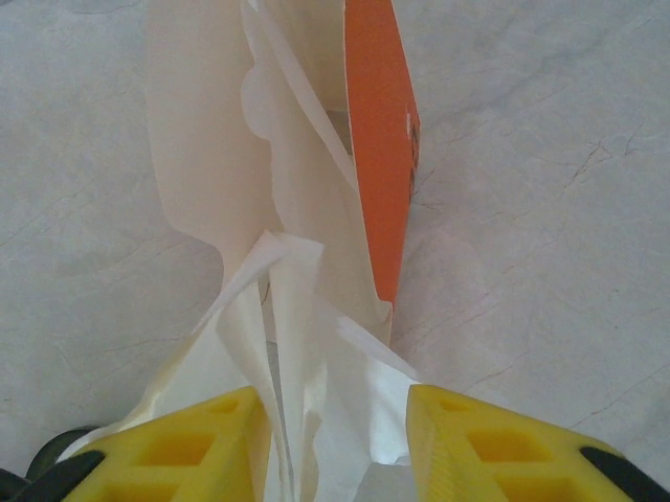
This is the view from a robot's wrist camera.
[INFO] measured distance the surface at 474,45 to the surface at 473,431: 215 mm.
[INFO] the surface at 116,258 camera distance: 219 mm.
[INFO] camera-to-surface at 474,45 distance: 221 mm.
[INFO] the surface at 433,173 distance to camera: 211 mm.
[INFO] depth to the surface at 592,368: 187 mm.
